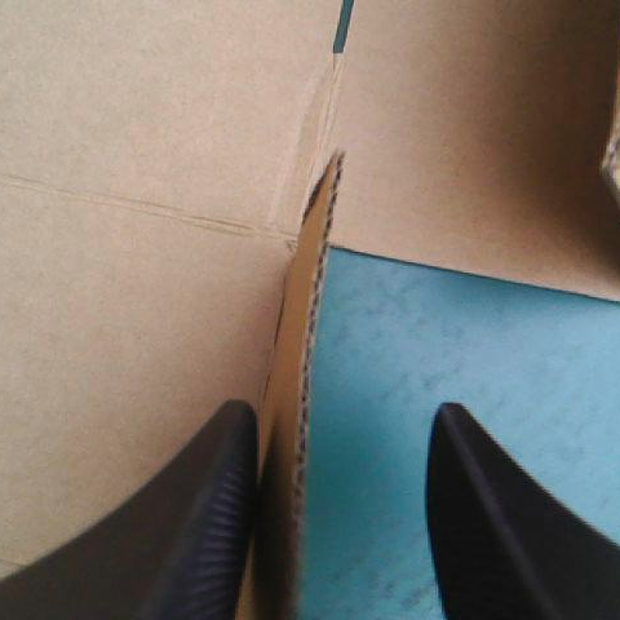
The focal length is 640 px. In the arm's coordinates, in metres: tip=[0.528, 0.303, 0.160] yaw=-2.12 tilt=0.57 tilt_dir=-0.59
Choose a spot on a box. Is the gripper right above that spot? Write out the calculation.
Box: pixel (125, 155)
Where the gripper would land: (332, 436)
Gap right in the image ≈ -0.064 m
Gap up in the image ≈ 0.082 m
Image right, in the arm's axes = (cos(yaw), sin(yaw)) = (cos(-2.12), sin(-2.12)) = (-0.522, -0.853)
Image up, in the arm's axes = (-sin(yaw), cos(yaw)) = (0.853, -0.522)
Move = gap right × image right + gap up × image up = -0.064 × (-0.522, -0.853) + 0.082 × (0.853, -0.522) = (0.103, 0.012) m
Goal = tip + move = (0.528, 0.303) + (0.103, 0.012) = (0.631, 0.315) m
Length of the move = √(0.103² + 0.012²) = 0.104 m
Lined up (within 0.02 m)? 0.104 ≥ 0.02, so no
